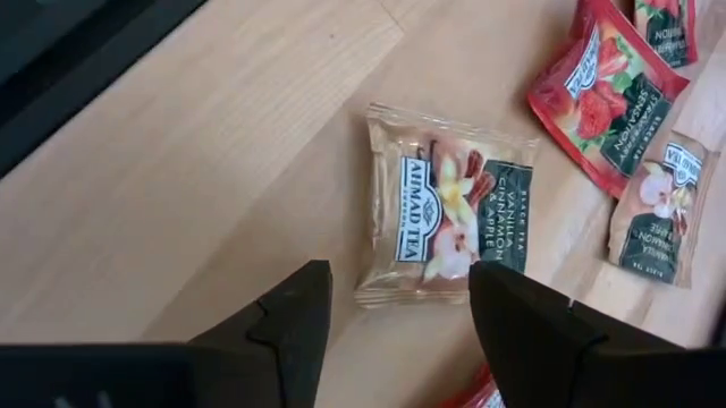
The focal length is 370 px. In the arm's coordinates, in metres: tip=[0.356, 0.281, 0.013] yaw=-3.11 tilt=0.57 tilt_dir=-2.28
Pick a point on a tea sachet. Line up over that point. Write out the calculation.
Tea sachet: pixel (448, 221)
Going straight down, the gripper lands at: (378, 263)
Offset right in the picture: about 0.027 m
Offset up in the picture: about 0.014 m
Picture right, in the arm's axes = (cos(yaw), sin(yaw)) = (cos(-3.11), sin(-3.11)) = (-1.000, -0.032)
Picture up, in the arm's axes = (-sin(yaw), cos(yaw)) = (0.032, -1.000)
Move = offset right * picture right + offset up * picture up = 0.027 * (-1.000, -0.032) + 0.014 * (0.032, -1.000) = (-0.027, -0.015) m
Goal = tip + move = (0.356, 0.281) + (-0.027, -0.015) = (0.329, 0.266) m
Distance to move = sqrt((-0.027)^2 + (-0.015)^2) = 0.031 m
Already lined up (within 0.02 m)? 0.031 >= 0.02, so no
